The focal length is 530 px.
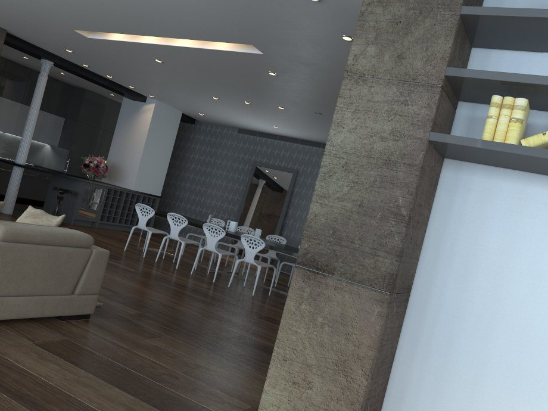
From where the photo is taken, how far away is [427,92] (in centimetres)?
248

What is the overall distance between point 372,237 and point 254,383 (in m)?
1.83

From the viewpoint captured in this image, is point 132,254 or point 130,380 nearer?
point 130,380

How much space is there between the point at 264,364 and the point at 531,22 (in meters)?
3.19

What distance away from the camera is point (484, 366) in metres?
2.58

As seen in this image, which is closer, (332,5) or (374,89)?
(374,89)

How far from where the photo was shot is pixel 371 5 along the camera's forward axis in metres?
2.68

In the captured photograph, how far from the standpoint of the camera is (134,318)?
4787mm

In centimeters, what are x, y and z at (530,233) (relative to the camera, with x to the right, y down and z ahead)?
(126, 14, 256)

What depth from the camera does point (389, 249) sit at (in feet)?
8.10

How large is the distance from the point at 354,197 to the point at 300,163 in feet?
30.6

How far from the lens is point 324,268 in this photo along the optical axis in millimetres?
2611

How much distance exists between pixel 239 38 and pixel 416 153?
3858 mm

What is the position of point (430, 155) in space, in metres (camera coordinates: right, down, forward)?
(0.76, -0.24, 2.54)

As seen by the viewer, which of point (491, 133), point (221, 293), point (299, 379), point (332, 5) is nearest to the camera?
point (491, 133)

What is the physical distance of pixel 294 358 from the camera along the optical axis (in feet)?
8.60

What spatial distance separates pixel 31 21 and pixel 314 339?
22.8ft

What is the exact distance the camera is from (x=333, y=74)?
6243 mm

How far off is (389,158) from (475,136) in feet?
1.84

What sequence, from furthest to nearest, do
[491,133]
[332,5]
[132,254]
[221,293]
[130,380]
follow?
[132,254]
[221,293]
[332,5]
[130,380]
[491,133]

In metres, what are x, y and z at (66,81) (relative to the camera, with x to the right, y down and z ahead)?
(-4.85, -2.90, 12.46)

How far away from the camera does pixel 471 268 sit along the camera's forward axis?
8.75 ft

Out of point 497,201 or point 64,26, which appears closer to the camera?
point 497,201
